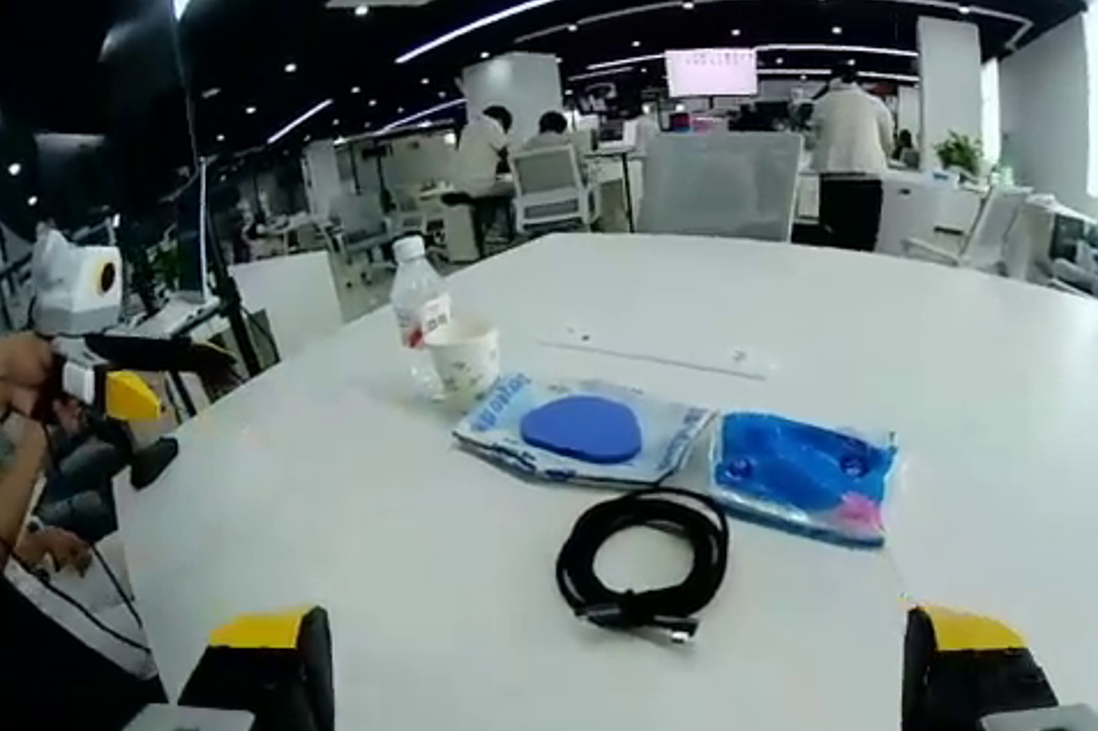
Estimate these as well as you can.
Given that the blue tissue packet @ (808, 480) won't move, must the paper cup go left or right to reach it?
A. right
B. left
A
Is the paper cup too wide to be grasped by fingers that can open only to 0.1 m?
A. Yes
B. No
B
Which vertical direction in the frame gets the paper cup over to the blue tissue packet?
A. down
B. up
A
